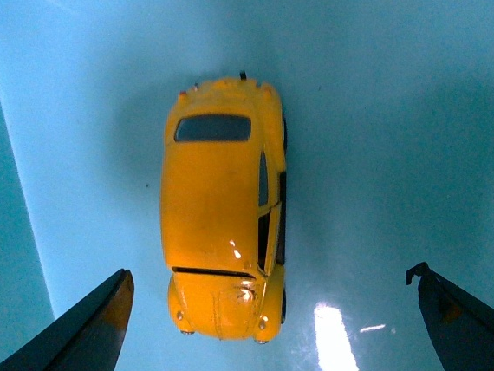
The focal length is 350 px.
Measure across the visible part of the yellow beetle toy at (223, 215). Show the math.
True size ≈ 9.7 cm
Endpoints: (223, 79), (223, 339)
Size in pixels = 339 - 79 = 260 px
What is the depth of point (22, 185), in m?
0.18
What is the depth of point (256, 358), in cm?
16.6
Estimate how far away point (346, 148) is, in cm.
14.1
